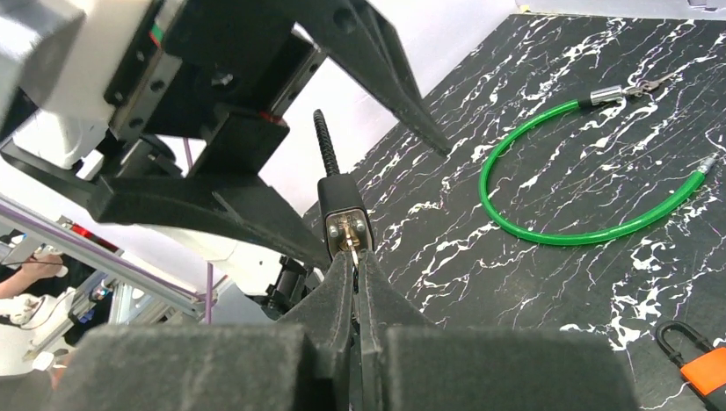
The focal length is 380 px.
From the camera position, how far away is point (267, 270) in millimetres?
537

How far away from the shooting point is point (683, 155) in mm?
466

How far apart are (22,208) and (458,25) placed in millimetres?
935

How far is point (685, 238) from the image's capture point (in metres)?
0.41

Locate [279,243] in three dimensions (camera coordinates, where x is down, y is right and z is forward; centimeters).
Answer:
(1.8, -4.1, 18.4)

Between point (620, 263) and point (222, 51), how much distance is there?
1.538ft

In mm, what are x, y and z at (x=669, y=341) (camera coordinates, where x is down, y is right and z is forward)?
(132, 297, 365)

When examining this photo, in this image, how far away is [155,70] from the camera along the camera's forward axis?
5.51 inches

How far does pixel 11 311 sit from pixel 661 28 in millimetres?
1751

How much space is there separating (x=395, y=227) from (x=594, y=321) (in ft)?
1.12

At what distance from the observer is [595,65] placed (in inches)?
25.13

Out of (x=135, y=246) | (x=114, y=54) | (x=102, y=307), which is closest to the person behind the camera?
(x=114, y=54)

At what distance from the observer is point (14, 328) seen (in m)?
1.16

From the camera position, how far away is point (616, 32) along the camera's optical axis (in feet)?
2.15

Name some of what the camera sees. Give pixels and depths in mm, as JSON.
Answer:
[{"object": "orange padlock", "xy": [708, 371], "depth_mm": 323}, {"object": "key", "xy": [349, 246], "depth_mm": 148}]

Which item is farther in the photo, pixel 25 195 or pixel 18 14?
pixel 25 195

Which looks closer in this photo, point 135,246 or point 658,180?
point 658,180

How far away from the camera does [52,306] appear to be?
1.21 meters
